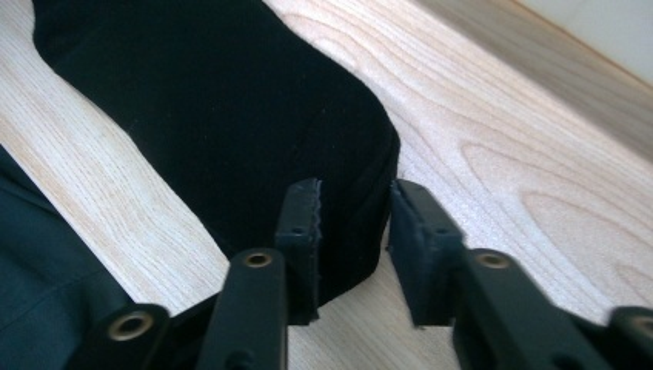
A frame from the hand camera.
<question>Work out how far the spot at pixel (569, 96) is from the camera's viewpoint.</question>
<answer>130 millimeters</answer>
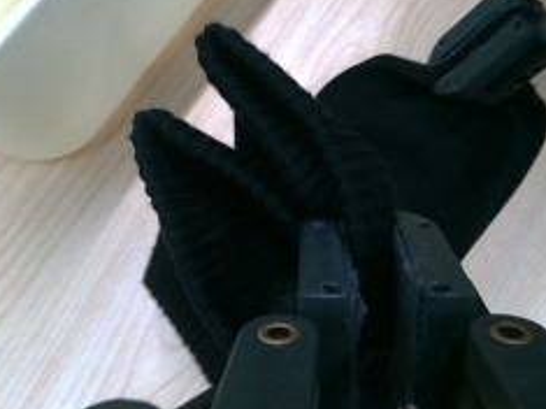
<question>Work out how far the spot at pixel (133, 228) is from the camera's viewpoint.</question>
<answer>197 millimeters</answer>
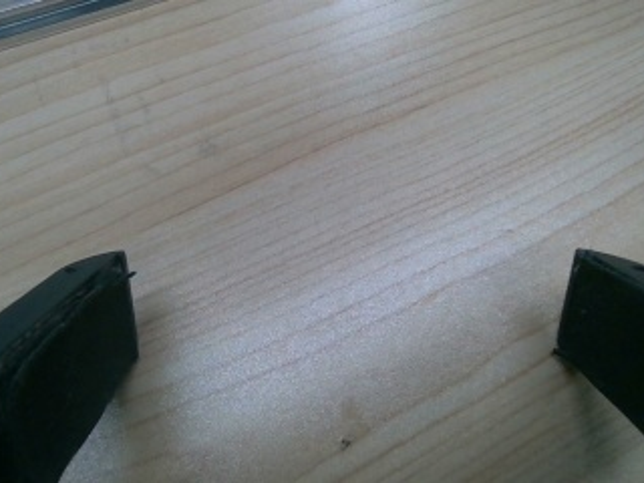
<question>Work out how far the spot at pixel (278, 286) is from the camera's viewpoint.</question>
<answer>103 millimeters</answer>
